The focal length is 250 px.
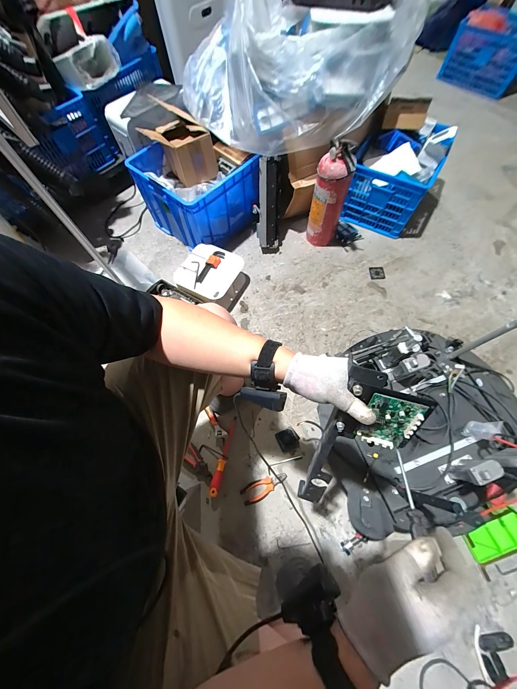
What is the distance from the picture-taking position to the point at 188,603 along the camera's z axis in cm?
36.3

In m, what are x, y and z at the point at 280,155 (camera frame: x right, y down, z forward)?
(0.086, -0.740, 0.975)

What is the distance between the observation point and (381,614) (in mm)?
240

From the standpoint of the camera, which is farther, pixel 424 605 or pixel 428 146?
pixel 428 146

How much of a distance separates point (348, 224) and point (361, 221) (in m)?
0.070

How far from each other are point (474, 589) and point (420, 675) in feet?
0.848

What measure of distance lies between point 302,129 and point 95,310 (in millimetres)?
1044

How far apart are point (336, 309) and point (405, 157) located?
2.375 feet

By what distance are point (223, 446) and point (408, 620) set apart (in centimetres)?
68.5

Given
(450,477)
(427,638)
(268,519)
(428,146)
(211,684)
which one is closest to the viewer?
(427,638)

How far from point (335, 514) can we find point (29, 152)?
1.572m

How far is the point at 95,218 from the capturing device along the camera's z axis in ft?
4.242

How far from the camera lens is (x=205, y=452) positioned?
85.9cm

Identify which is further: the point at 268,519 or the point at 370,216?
the point at 370,216

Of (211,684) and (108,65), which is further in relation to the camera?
(108,65)

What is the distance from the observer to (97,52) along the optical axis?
39.09 inches

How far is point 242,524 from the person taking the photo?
2.529ft

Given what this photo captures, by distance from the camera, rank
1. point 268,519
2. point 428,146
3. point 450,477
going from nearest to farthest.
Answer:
point 450,477 → point 268,519 → point 428,146

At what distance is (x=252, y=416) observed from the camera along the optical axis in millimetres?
911

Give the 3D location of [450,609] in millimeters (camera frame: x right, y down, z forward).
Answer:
(179, 248, 233)

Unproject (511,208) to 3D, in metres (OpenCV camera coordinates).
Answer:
(1.298, -0.699, 1.280)

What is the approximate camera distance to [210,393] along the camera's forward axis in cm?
54.4

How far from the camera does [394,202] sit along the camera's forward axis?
3.605ft
